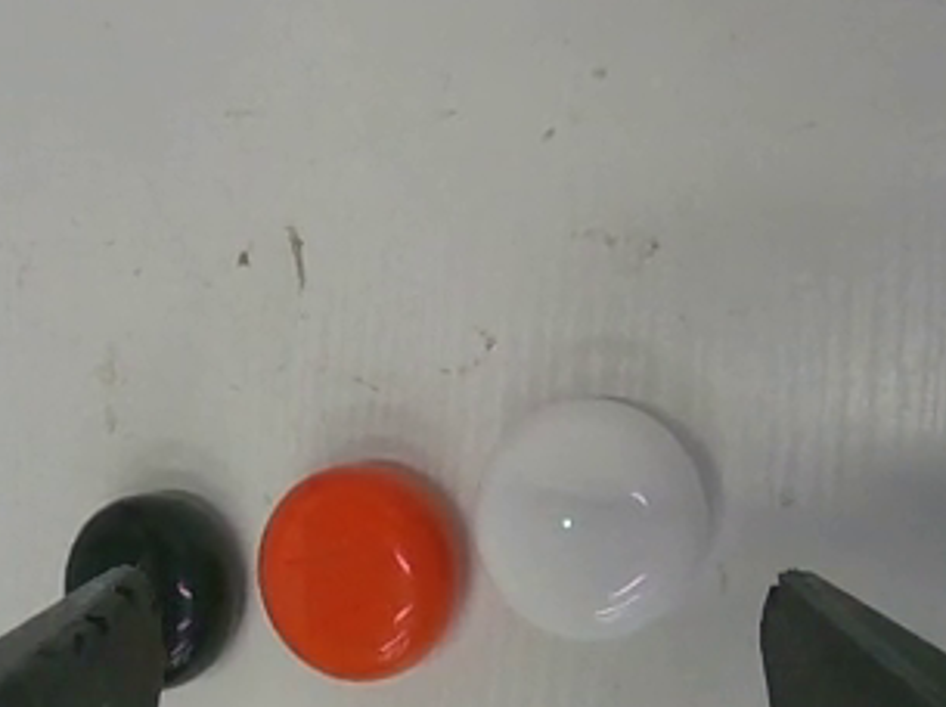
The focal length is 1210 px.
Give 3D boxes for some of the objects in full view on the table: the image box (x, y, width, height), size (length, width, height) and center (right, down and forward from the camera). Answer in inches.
- red round button: [257, 462, 205, 220]; [1.8, 1.8, 0.8]; [-0.9, 1.9, 10.7] in

